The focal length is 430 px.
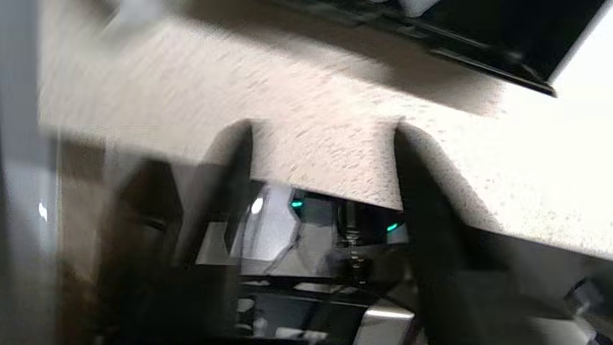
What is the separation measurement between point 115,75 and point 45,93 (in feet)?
0.170

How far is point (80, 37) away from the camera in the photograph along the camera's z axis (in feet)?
0.867

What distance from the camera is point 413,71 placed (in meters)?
0.300

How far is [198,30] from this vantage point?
26.9cm

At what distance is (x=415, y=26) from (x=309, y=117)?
9.5 cm

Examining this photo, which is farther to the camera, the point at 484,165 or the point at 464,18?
the point at 484,165

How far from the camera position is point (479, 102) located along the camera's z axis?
0.318 m

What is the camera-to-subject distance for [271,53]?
0.283m

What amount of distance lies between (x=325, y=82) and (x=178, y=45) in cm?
10.2

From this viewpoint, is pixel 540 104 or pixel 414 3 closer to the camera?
pixel 414 3

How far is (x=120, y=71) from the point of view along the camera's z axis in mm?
279

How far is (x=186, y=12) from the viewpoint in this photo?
0.861ft

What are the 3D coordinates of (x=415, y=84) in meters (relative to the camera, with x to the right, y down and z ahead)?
(0.077, -0.062, 0.305)

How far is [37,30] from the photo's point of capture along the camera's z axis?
260mm

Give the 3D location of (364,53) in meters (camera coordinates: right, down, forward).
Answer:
(0.039, -0.081, 0.289)

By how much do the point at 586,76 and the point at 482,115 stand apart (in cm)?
7.4

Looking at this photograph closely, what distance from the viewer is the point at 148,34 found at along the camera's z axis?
267 mm

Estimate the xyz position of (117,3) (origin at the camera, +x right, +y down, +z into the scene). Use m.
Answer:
(-0.117, -0.104, 0.255)

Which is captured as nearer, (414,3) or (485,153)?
(414,3)

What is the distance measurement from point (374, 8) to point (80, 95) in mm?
205

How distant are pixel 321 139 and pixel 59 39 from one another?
7.42 inches
